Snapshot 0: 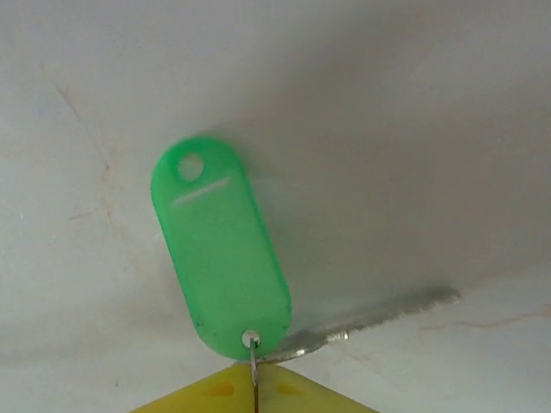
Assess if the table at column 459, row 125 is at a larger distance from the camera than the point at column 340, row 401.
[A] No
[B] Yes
[B] Yes
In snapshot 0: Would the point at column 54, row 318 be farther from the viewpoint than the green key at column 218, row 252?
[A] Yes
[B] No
[A] Yes
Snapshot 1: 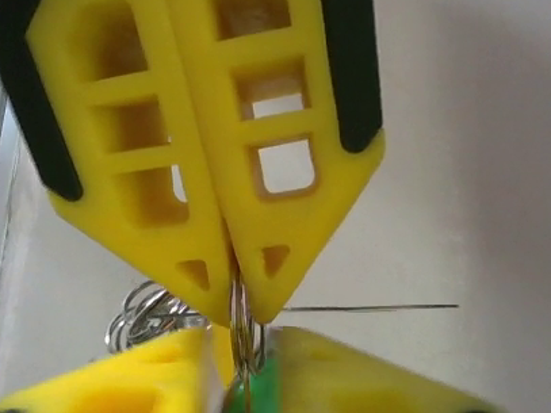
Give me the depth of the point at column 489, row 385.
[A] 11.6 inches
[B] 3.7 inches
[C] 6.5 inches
[A] 11.6 inches
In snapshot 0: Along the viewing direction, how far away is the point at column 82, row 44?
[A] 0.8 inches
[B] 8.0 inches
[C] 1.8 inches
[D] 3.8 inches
[D] 3.8 inches
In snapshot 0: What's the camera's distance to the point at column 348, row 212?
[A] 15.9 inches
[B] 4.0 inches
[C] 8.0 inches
[B] 4.0 inches
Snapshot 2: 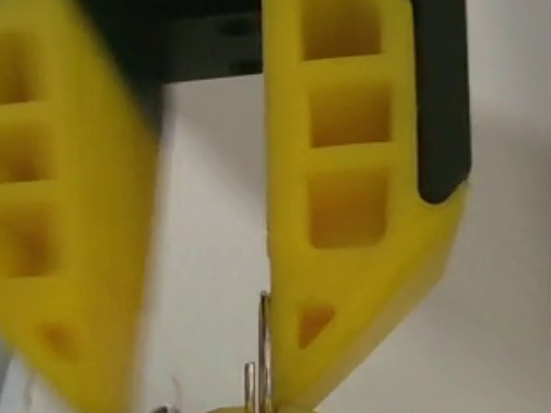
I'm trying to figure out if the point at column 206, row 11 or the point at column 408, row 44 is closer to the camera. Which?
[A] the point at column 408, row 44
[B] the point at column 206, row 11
[A] the point at column 408, row 44
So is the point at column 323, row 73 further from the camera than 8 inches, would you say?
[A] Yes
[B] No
[B] No
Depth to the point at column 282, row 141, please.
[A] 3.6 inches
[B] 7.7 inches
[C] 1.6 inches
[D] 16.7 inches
[A] 3.6 inches
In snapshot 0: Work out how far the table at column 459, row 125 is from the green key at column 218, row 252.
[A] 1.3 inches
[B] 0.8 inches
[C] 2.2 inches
[C] 2.2 inches
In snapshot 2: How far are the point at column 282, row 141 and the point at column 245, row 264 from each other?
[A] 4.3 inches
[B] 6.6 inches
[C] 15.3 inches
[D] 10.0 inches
[D] 10.0 inches
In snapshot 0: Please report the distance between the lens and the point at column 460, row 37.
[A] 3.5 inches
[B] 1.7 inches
[A] 3.5 inches
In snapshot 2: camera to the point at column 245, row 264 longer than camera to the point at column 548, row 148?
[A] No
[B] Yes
[A] No
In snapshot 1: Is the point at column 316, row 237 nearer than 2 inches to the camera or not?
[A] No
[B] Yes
[A] No
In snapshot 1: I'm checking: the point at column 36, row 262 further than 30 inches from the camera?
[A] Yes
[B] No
[B] No
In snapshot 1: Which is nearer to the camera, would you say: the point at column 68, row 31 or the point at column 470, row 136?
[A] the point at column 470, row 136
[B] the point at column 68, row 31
[B] the point at column 68, row 31
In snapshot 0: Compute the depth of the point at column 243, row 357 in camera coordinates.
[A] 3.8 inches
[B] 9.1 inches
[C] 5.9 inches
[A] 3.8 inches
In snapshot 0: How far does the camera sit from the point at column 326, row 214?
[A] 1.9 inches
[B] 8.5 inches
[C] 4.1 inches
[C] 4.1 inches
